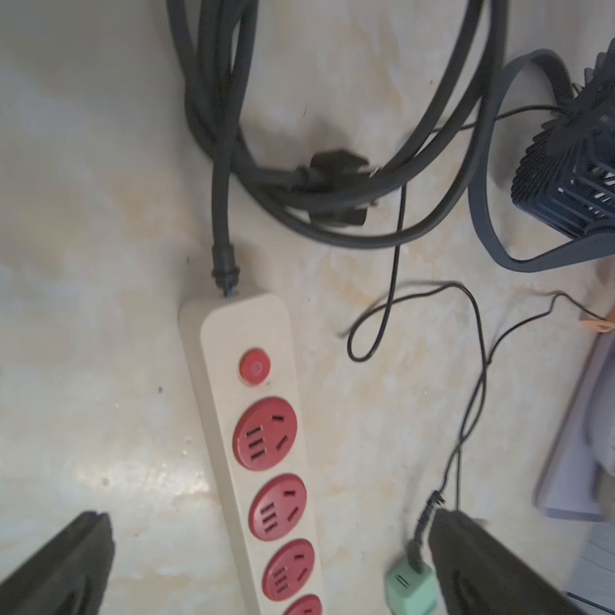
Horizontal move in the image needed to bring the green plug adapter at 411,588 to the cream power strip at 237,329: left.
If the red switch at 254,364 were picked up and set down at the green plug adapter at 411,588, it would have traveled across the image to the right.
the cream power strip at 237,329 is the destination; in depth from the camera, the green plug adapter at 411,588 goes closer
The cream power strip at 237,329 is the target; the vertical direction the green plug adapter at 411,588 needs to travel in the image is up.
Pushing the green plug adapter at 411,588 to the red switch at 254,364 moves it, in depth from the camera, closer
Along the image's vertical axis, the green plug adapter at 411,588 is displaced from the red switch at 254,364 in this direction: down.
